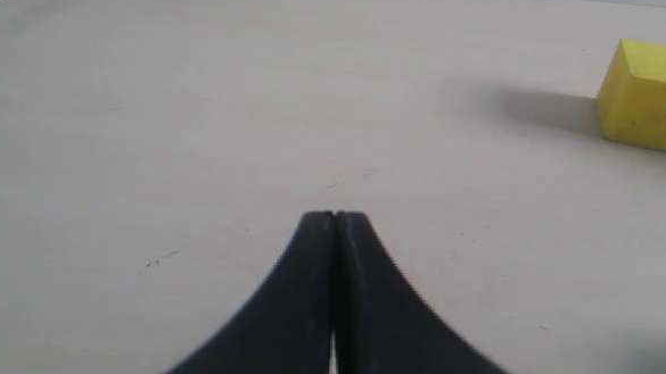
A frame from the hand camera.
Looking at the image, how far left or right of the fingertips is the bright yellow cube @ (648,100) in centimeters?

23.0 cm right

If the end effector travels 50 cm straight along where it's pointed, does it stop short of the bright yellow cube @ (648,100)?

no

